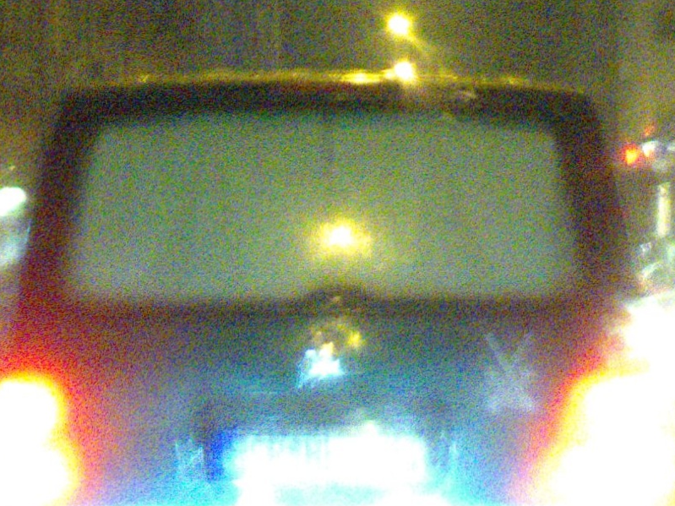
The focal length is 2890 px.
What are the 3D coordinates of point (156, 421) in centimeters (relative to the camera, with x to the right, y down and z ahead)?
(-47, 43, 749)

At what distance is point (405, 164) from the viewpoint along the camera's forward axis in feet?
24.9

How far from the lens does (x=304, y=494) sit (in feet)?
24.5

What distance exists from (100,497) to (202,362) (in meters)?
0.43

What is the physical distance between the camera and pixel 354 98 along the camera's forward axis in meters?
7.60

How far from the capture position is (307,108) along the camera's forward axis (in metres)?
7.57

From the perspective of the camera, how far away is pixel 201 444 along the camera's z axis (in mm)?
7456

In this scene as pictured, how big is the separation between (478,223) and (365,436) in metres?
0.64

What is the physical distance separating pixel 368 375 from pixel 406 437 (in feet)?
0.61

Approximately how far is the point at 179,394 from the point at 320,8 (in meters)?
1.06

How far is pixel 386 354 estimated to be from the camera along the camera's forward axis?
7.46 metres

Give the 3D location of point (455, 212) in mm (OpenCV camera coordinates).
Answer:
(311, -106, 7602)

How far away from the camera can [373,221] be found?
7.55 meters

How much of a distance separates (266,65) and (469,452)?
1.13 metres

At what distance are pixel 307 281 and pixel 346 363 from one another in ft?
0.77

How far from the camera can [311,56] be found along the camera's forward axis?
296 inches

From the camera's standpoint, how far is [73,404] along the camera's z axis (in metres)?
7.52

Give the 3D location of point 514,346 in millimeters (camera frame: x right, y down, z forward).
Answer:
(453, 239, 7433)
